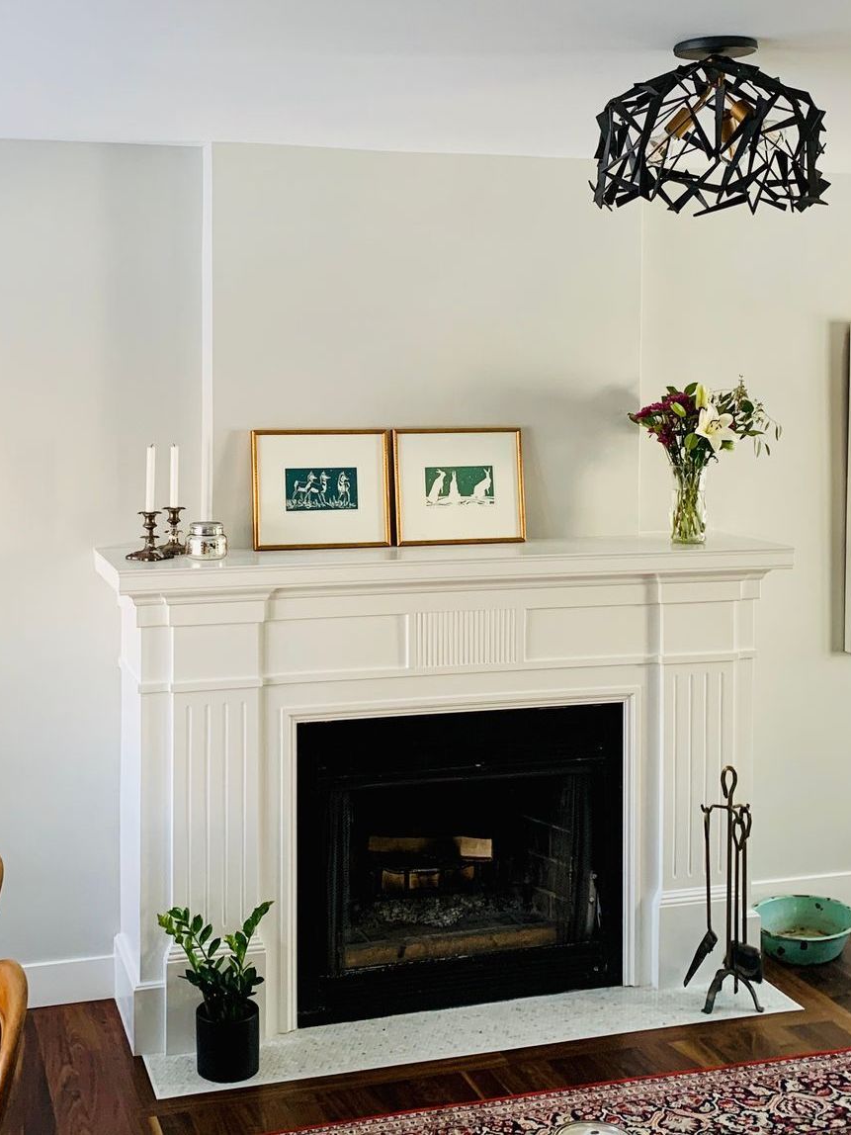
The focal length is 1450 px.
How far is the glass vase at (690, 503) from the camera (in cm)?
404.3
